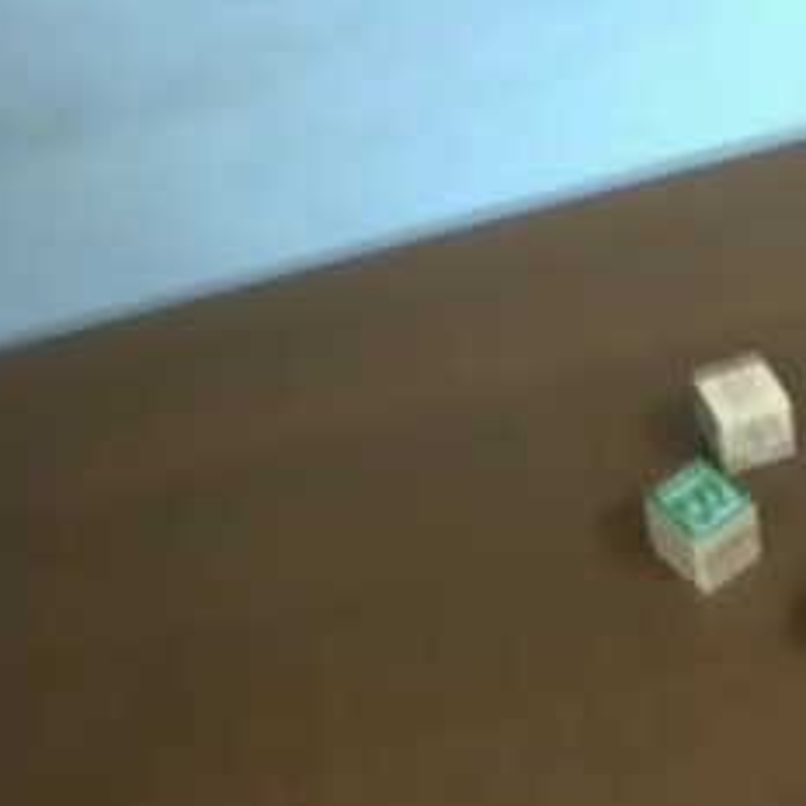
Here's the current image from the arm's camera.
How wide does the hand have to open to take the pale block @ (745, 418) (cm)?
3.8 cm

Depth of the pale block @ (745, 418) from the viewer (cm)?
45.4 cm

